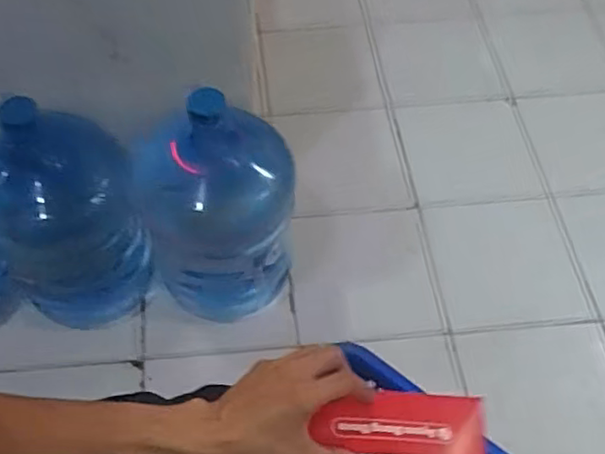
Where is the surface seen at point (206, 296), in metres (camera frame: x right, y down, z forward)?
(-0.173, 0.125, 1.143)

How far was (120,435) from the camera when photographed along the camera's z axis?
47.5 cm

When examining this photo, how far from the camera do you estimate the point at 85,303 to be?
1.187 metres

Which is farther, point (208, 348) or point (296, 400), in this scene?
point (208, 348)

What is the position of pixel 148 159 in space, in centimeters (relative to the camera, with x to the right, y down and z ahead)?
(-28.8, -12.6, 118.7)

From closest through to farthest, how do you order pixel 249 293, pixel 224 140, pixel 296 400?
pixel 296 400 → pixel 224 140 → pixel 249 293

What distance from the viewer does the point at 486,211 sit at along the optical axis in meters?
1.401

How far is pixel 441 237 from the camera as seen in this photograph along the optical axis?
136.9cm

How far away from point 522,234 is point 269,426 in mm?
979

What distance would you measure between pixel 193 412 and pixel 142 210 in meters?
0.720

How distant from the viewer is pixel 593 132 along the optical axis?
5.171ft

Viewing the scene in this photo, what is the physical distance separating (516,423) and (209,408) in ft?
2.791

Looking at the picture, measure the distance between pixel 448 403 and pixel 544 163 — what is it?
3.738 feet

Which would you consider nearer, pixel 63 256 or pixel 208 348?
pixel 63 256

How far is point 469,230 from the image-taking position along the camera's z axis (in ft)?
4.514

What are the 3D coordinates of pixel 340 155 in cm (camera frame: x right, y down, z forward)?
(9.0, -17.3, 157.0)

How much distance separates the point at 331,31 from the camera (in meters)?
1.704

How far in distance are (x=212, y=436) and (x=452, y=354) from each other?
847 millimetres

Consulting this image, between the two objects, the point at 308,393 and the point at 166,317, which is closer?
the point at 308,393

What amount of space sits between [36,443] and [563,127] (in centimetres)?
147.4

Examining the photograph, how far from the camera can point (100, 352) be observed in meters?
1.237

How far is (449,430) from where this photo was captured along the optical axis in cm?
57.3

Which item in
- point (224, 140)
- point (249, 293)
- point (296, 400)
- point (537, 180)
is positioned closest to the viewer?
point (296, 400)
